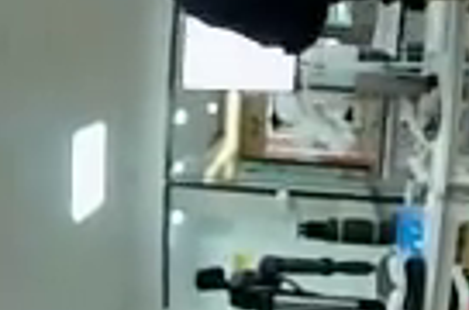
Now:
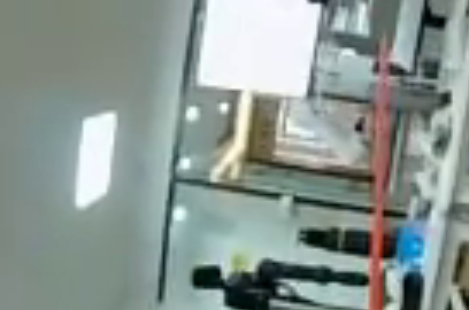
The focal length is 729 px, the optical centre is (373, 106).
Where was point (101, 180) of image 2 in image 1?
[96, 192]
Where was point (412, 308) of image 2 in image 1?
[416, 292]
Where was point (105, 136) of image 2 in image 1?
[95, 147]
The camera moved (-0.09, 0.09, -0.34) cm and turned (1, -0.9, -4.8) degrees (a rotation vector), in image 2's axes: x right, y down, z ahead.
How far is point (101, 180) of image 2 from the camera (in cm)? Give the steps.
Same point in image 1: (96, 192)
Lens distortion: too large to triangulate
Depth ≈ 459.0 cm
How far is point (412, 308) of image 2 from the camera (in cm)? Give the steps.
Same point in image 1: (416, 292)
Lens distortion: too large to triangulate
Depth ≈ 182.7 cm
